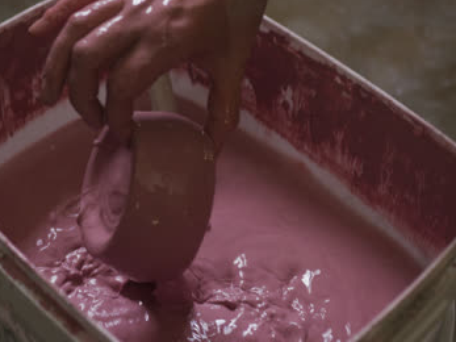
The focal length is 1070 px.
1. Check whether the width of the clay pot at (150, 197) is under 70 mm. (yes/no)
no
